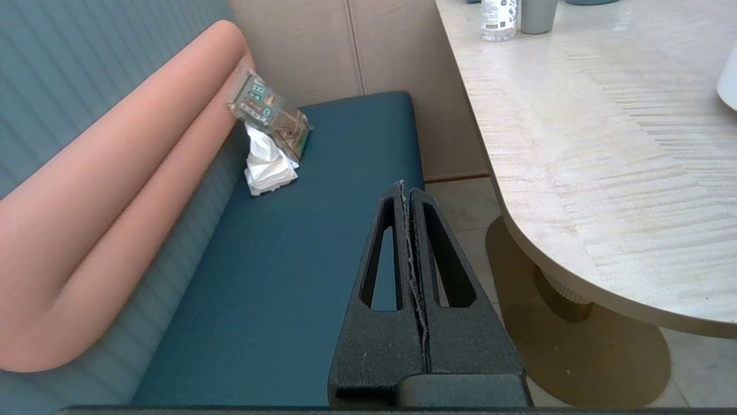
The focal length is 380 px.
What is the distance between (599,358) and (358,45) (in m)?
1.315

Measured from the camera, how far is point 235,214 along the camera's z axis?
3.417ft

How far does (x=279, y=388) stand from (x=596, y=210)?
0.555 m

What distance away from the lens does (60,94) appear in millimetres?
594

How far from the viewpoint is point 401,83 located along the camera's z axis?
5.074 ft

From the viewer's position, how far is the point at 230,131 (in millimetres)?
1075

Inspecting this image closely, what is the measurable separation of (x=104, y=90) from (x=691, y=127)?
926mm

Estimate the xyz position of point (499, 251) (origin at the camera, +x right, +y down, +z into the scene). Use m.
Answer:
(0.459, 0.154, 1.350)

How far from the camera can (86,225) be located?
22.57 inches

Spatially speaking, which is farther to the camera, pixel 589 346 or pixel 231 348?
pixel 589 346

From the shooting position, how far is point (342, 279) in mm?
796

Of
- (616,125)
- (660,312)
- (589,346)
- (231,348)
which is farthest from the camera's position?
(589,346)

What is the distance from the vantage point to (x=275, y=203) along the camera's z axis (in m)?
1.049

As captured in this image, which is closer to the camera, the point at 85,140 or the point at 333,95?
the point at 85,140

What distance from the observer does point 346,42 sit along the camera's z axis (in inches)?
56.61

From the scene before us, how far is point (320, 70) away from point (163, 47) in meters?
0.720

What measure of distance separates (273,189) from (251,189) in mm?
62

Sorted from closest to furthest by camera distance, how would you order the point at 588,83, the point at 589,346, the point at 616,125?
1. the point at 616,125
2. the point at 588,83
3. the point at 589,346

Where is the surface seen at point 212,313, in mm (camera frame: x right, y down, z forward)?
(-341, 222, 787)

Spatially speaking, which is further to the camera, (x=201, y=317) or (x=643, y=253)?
(x=201, y=317)

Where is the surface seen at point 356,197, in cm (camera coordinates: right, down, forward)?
(-4.4, -3.1, 101.1)

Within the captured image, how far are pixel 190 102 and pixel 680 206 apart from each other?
0.939 m

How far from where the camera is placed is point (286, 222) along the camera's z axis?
976 millimetres
